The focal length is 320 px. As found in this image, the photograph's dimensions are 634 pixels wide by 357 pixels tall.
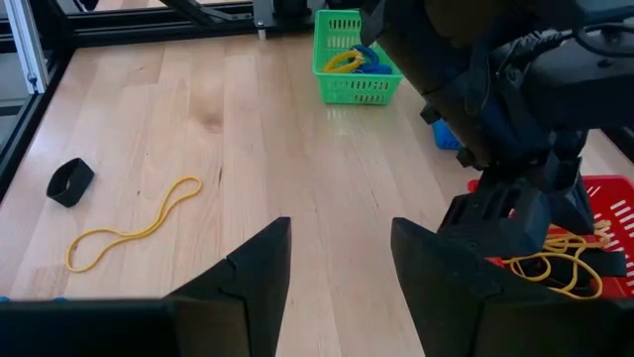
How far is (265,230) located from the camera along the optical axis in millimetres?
93

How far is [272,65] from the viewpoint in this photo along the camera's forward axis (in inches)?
19.01

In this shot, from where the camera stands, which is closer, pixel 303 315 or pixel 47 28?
pixel 303 315

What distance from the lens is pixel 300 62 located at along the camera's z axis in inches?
19.16

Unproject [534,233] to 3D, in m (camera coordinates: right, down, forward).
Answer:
(0.107, 0.028, 0.156)

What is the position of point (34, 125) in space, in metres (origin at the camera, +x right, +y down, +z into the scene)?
(-0.362, -0.065, 0.411)

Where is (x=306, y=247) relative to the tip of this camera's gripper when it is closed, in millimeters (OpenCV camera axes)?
(-19, 51, 205)

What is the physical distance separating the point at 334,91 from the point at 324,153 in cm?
8.6

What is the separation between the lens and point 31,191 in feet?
1.147

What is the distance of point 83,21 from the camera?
20.13 inches

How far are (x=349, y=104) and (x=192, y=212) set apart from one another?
0.789ft

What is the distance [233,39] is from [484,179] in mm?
464

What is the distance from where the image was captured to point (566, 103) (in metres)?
0.176

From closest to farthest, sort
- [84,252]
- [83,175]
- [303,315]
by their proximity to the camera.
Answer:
[303,315] → [84,252] → [83,175]

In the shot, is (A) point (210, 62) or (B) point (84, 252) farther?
(A) point (210, 62)

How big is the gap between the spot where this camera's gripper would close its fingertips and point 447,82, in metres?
0.129

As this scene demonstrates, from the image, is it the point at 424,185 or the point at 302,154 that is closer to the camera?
the point at 424,185

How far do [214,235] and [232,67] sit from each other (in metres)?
0.272

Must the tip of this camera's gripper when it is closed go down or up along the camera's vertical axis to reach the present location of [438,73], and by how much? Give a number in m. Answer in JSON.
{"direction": "up", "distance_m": 0.079}

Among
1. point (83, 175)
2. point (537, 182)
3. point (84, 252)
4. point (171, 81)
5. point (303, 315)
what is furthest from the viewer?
point (171, 81)

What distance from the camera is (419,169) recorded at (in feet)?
1.217

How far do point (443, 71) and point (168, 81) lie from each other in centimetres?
40.1

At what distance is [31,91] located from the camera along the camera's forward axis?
1.437 ft

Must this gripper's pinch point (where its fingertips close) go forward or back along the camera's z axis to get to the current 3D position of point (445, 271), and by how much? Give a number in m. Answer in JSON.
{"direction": "back", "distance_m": 0.037}

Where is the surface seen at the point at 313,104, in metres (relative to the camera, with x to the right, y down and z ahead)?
(-0.003, -0.096, 0.433)

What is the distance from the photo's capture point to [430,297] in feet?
0.262

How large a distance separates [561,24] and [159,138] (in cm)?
39.5
